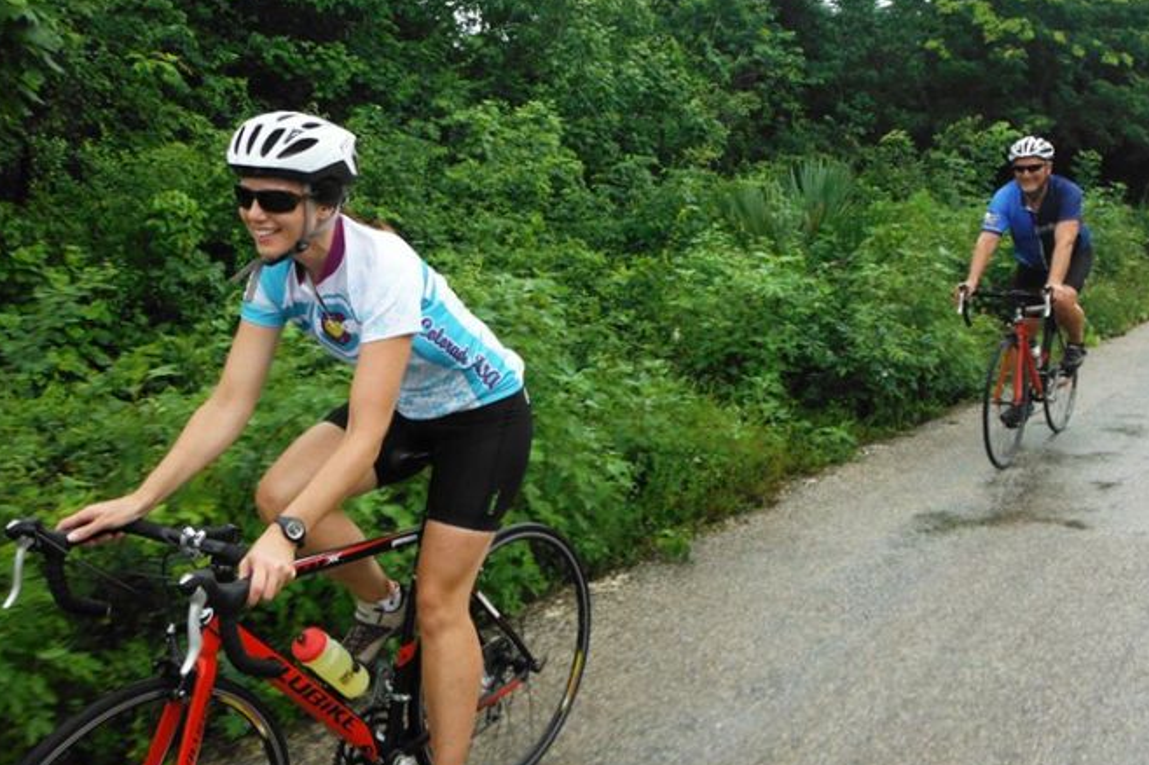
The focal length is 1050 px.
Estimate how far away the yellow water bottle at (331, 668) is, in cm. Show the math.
Endpoints: (298, 637), (368, 691)
Actual size ~ 23.2 cm
Apparent size = sqrt((368 - 298)**2 + (691 - 637)**2) = 88 px
Depth = focal length * actual size / apparent size = 1050 * 23.2 / 88 = 276.8 cm
